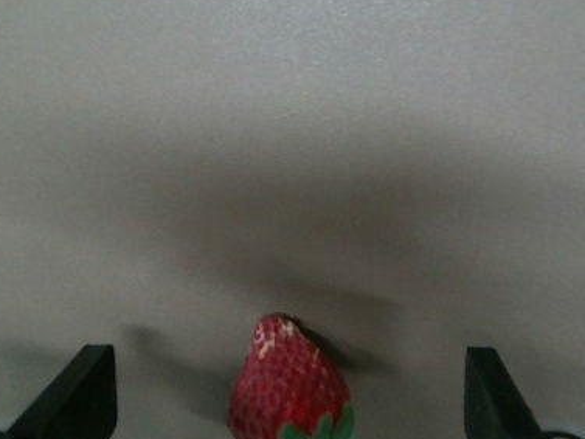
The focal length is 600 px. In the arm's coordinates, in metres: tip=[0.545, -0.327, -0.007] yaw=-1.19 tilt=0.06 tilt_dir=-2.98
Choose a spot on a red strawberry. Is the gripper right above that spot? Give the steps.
Red strawberry: pixel (290, 421)
Where the gripper would land: (291, 361)
Offset right in the image ~ 0.002 m
Offset up in the image ~ -0.004 m
Image right, in the arm's axes = (cos(yaw), sin(yaw)) = (cos(-1.19), sin(-1.19)) = (0.372, -0.928)
Image up, in the arm's axes = (-sin(yaw), cos(yaw)) = (0.928, 0.372)
Move = offset right * image right + offset up * image up = 0.002 * (0.372, -0.928) + (-0.004) * (0.928, 0.372) = (-0.003, -0.003) m
New position = tip + move = (0.545, -0.327) + (-0.003, -0.003) = (0.542, -0.330) m
Distance to move = sqrt((-0.003)**2 + (-0.003)**2) = 0.004 m
Lined up (within 0.02 m)? 0.004 < 0.02, so yes
